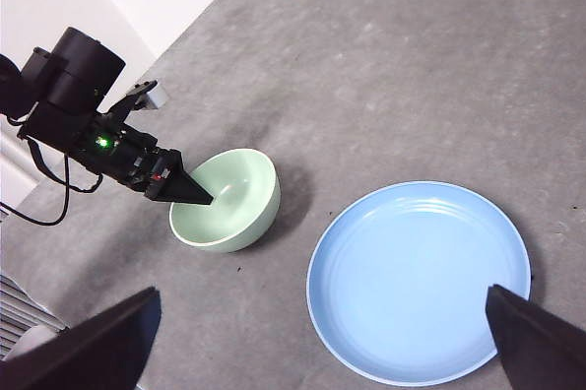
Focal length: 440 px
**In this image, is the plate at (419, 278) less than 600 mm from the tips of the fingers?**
Yes.

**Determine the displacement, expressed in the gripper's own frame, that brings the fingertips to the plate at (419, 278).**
89 mm to the right; 152 mm down; 254 mm forward.

